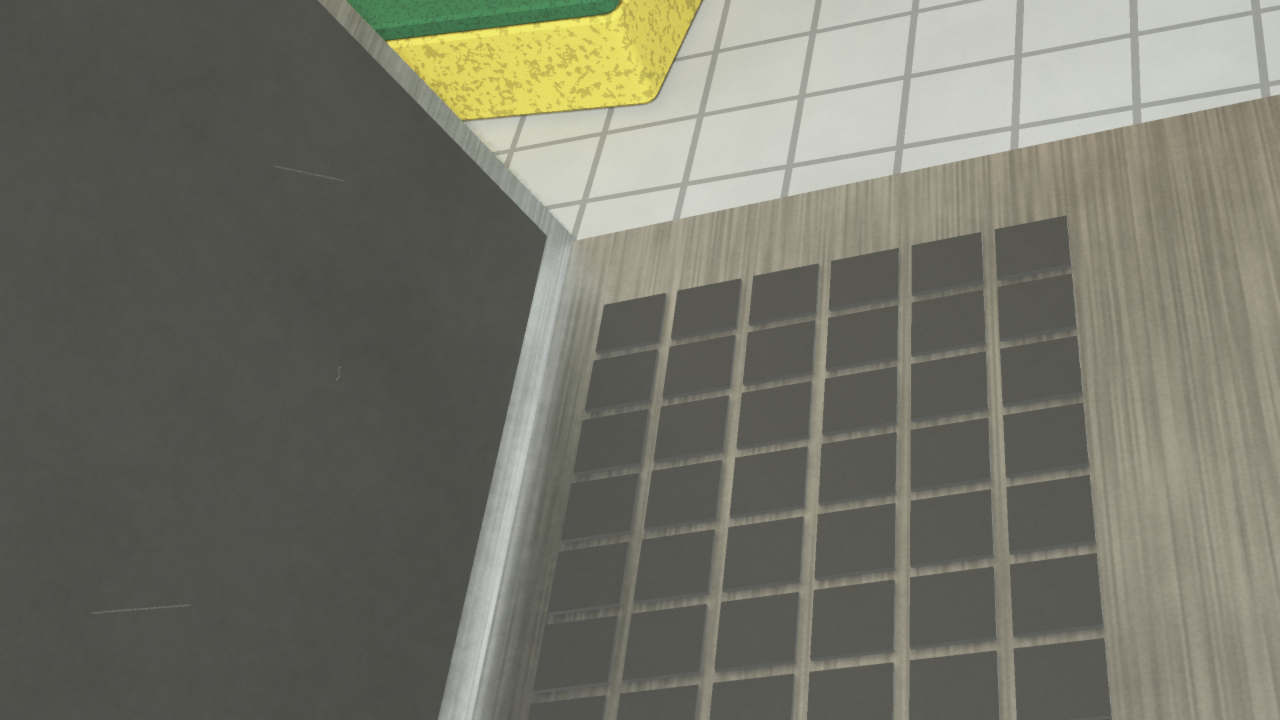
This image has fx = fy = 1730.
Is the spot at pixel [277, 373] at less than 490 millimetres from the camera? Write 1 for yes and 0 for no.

1

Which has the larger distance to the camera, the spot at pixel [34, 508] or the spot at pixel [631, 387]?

Given the spot at pixel [34, 508] and the spot at pixel [631, 387], the farther one from the lens is the spot at pixel [631, 387].

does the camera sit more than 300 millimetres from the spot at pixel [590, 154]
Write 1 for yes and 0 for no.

1

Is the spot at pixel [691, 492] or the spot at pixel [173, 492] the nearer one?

Between the spot at pixel [173, 492] and the spot at pixel [691, 492], the nearer to the camera turns out to be the spot at pixel [173, 492].

